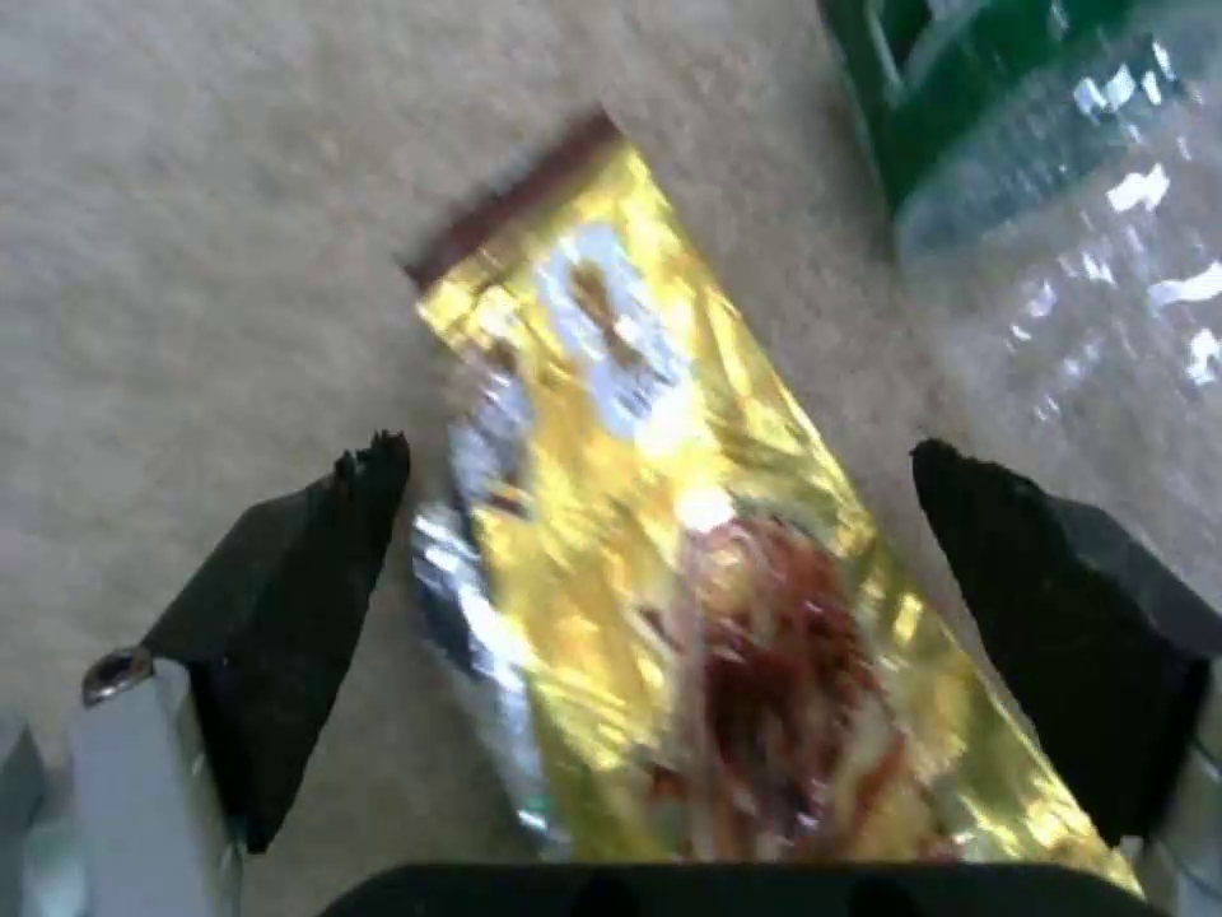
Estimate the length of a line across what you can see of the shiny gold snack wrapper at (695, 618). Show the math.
Actual span: about 6.3 cm
Opposite edges: (533, 731), (861, 505)
Span in the image = sqrt((861 - 533)^2 + (731 - 505)^2) = 398 px
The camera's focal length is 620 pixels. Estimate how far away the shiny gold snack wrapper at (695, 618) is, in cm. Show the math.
Depth = focal length * actual span / span in the image = 620 * 6.3 / 398 = 9.8 cm
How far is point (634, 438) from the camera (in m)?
0.106
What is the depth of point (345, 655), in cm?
9.9
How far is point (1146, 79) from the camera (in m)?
0.105
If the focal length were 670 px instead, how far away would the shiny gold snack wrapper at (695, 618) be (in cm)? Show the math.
Depth = focal length * actual span / span in the image = 670 * 6.3 / 398 = 10.6 cm
